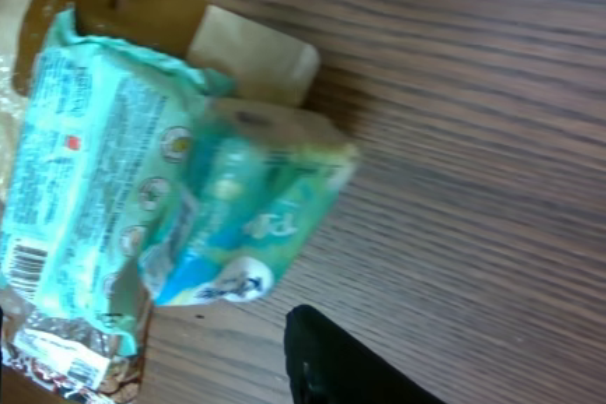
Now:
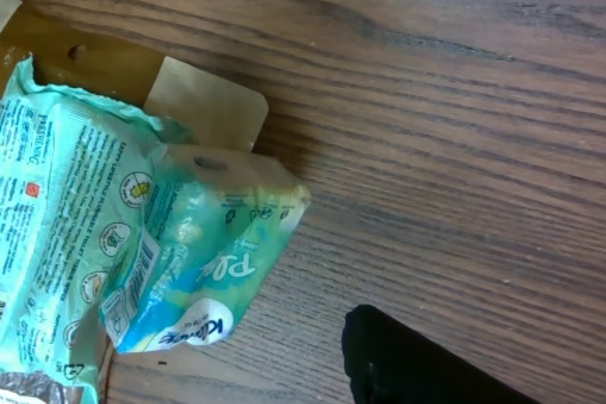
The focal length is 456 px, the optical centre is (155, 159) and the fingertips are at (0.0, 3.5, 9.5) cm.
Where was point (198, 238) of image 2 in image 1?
[238, 195]
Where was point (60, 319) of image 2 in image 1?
[100, 270]
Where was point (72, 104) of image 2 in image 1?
[112, 56]
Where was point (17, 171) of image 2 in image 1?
[58, 124]
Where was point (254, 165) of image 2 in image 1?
[300, 121]
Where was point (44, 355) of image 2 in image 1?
[84, 304]
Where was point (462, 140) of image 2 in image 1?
[541, 97]
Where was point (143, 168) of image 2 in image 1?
[183, 122]
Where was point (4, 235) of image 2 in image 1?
[46, 187]
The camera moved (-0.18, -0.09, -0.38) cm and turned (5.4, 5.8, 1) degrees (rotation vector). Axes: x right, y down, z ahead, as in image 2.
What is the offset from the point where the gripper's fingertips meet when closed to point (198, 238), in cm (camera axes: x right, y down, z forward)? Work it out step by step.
Same point in image 1: (238, 195)
Lens distortion: small
Corrected for the turn = (238, 195) rotated by (-5.4, -5.8, -1) degrees = (193, 237)
Shift in x = 193 - 198 = -5 px, too small to triangulate
Depth by eye: about 13.8 cm
Right of the camera = (x - centre x) * depth / focal length = (198 - 155) * 13.8 / 456 = 1.3 cm
Down from the camera = (y - centre y) * depth / focal length = (238 - 159) * 13.8 / 456 = 2.4 cm
Offset = (right, down, depth) - fingertips = (1.3, 2.4, 13.8) - (0.0, 3.5, 9.5) = (1.3, -1.1, 4.3) cm
Between the fingers? no
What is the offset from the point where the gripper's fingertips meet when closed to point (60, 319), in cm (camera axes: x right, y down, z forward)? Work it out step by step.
Same point in image 1: (100, 270)
Lens distortion: small
Corrected for the turn = (100, 270) rotated by (-5.4, -5.8, -1) degrees = (53, 321)
Shift in x = 53 - 60 = -7 px, too small to triangulate
Depth by eye: about 16.3 cm
Right of the camera = (x - centre x) * depth / focal length = (60 - 155) * 16.3 / 456 = -3.4 cm
Down from the camera = (y - centre y) * depth / focal length = (319 - 159) * 16.3 / 456 = 5.7 cm
Offset = (right, down, depth) - fingertips = (-3.4, 5.7, 16.3) - (0.0, 3.5, 9.5) = (-3.4, 2.2, 6.8) cm
Between the fingers? no
